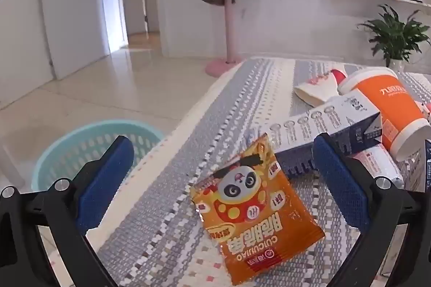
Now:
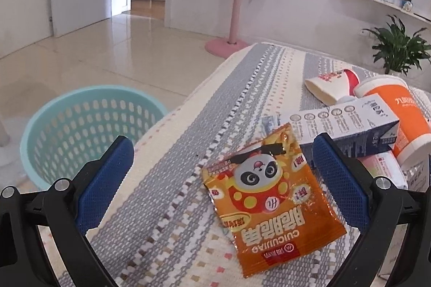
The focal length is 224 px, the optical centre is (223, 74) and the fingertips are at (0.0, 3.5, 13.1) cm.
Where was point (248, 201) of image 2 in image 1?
[232, 212]
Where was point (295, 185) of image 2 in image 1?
[272, 193]
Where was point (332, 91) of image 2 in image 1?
[320, 94]
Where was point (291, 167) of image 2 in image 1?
[268, 176]
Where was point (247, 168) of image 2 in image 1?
[228, 181]
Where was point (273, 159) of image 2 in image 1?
[252, 170]
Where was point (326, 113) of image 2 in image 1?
[306, 117]
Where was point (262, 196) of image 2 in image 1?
[244, 206]
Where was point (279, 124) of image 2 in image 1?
[259, 135]
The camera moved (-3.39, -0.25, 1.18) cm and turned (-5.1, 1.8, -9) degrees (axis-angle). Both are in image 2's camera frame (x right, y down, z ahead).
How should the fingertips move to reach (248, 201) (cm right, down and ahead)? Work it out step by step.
Match in image 1: (232, 212)
Lens distortion: too large to triangulate
Depth by eye ≈ 15.3 cm
Right of the camera ≈ 1.9 cm
Down from the camera ≈ 9.8 cm
From the fingertips = (right, down, depth) - fingertips = (1.9, 9.8, 15.3) - (0.0, 3.5, 13.1) = (1.9, 6.3, 2.2) cm
Between the fingers? no
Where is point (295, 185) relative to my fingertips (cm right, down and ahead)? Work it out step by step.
Match in image 1: (272, 193)
Lens distortion: too large to triangulate
Depth by eye ≈ 14.1 cm
Right of the camera ≈ 5.2 cm
Down from the camera ≈ 8.0 cm
From the fingertips = (right, down, depth) - fingertips = (5.2, 8.0, 14.1) - (0.0, 3.5, 13.1) = (5.2, 4.5, 1.0) cm
Between the fingers? no
